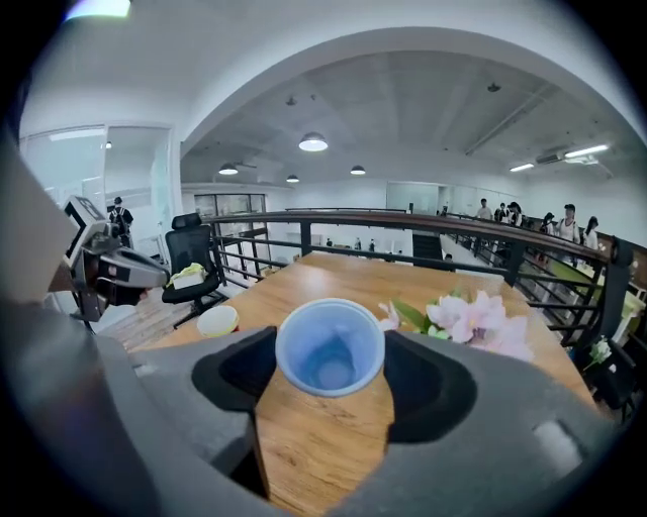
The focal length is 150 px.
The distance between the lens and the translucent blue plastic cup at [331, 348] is 0.10 m.
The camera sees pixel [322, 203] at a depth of 6.52 m.
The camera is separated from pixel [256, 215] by 1.18 m.
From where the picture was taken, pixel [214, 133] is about 2.89 m away.
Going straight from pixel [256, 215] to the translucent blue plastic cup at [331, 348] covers 1.28 m.
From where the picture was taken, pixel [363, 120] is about 3.32 m away.
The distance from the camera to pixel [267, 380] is 0.07 m.
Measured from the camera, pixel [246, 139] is 3.64 m away.
